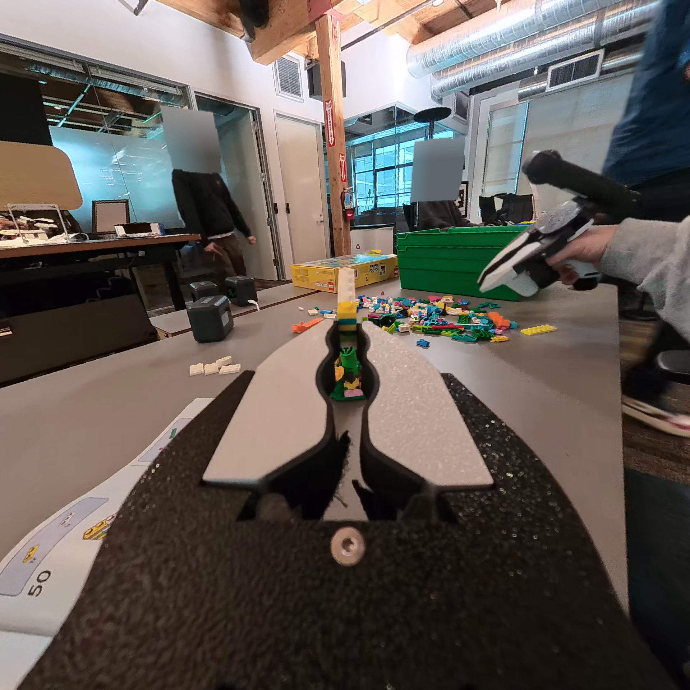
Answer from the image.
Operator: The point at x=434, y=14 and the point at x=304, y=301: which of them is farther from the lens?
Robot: point at x=434, y=14
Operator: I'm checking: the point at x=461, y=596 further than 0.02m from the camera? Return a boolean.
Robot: True
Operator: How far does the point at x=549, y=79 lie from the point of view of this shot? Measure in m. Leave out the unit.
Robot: 4.87
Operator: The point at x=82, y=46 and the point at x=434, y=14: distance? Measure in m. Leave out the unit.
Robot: 4.37
